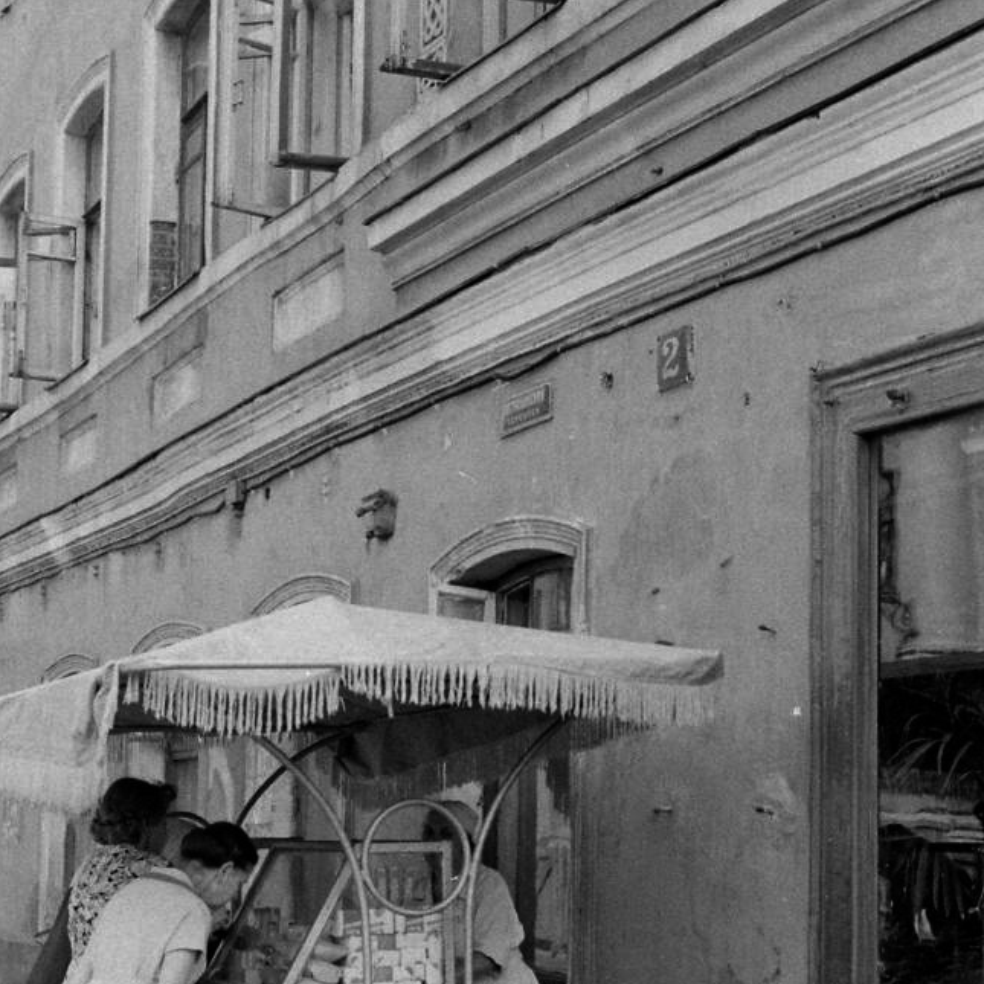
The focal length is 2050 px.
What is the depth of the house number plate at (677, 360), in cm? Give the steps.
Edges: (675, 329), (675, 391)
Actual size: about 22.1 cm
Size in pixels = 391 - 329 = 62 px
Distance = focal length * actual size / size in pixels = 2050 * 22.1 / 62 = 730.7 cm
